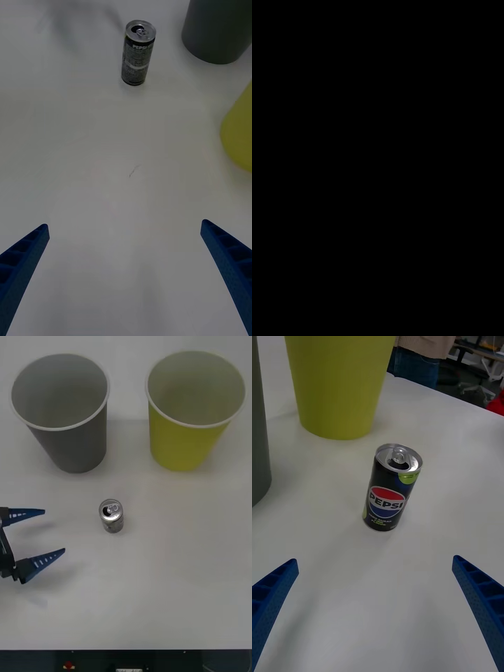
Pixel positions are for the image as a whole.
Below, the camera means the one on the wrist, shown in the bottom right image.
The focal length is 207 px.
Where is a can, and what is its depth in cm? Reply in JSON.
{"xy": [392, 487], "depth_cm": 21.9}
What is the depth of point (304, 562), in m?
0.231
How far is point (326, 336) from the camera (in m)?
0.282
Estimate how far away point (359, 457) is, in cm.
38.5
